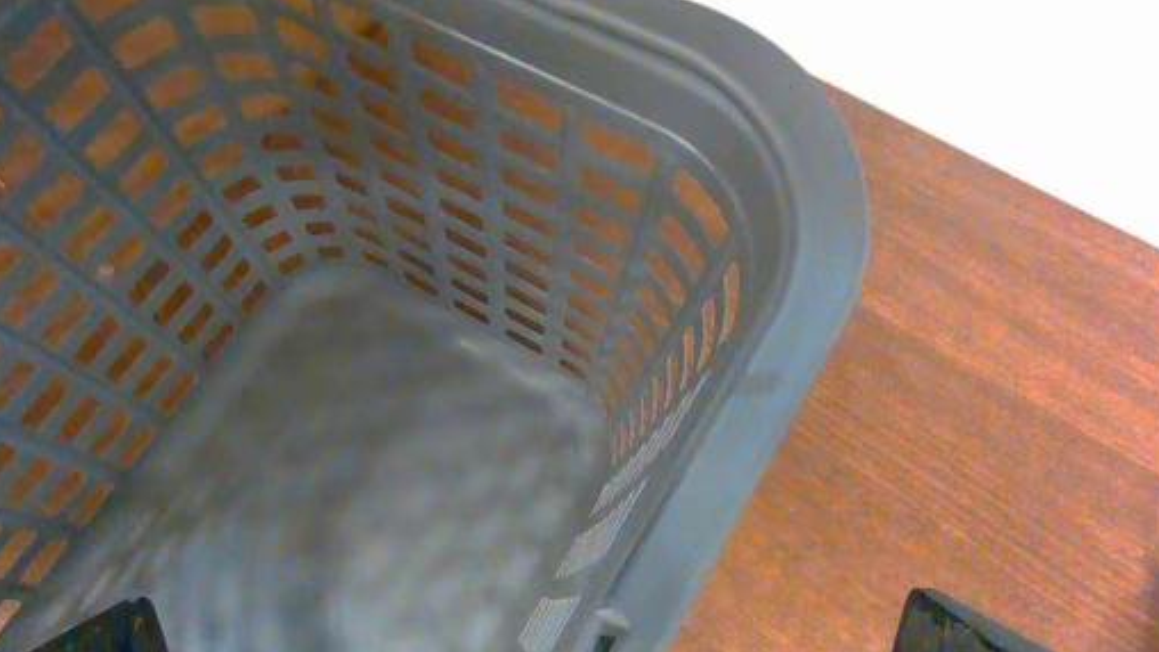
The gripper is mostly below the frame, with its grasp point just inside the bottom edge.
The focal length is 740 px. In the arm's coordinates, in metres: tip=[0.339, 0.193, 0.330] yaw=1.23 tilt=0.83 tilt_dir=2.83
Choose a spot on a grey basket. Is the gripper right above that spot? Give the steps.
Grey basket: at (484, 167)
Spot straight below the gripper: (542, 646)
Gap right in the picture: about -0.025 m
Gap up in the picture: about 0.179 m
Picture right, in the arm's axes = (cos(yaw), sin(yaw)) = (cos(1.23), sin(1.23)) = (0.334, 0.942)
Picture up, in the arm's axes = (-sin(yaw), cos(yaw)) = (-0.942, 0.334)
Move = gap right * picture right + gap up * picture up = -0.025 * (0.334, 0.942) + 0.179 * (-0.942, 0.334) = (-0.177, 0.036) m
Goal = tip + move = (0.339, 0.193) + (-0.177, 0.036) = (0.162, 0.229) m
Distance to move = sqrt((-0.177)^2 + 0.036^2) = 0.181 m
Lined up (within 0.02 m)? 0.181 >= 0.02, so no
